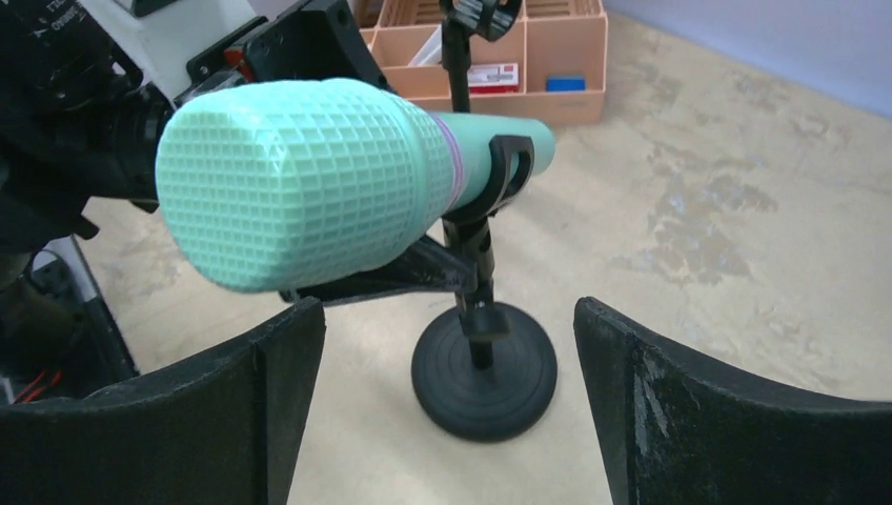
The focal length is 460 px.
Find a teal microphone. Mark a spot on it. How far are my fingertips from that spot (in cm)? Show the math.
Where the fingertips would meet: at (449, 306), depth ≈ 15.0 cm
Teal microphone: at (310, 170), depth ≈ 8.0 cm
Forward = object depth - fingertip depth = 8.0 - 15.0 = -7.0 cm
Right of the fingertips ≈ -2.3 cm
Down from the fingertips ≈ -3.1 cm
Straight-line distance = sqrt(forward^2 + right^2 + down^2) = sqrt((-7.0)^2 + (-2.3)^2 + (-3.1)^2) = 8.0 cm
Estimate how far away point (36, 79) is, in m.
0.167
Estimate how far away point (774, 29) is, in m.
0.527
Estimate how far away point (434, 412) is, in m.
0.337
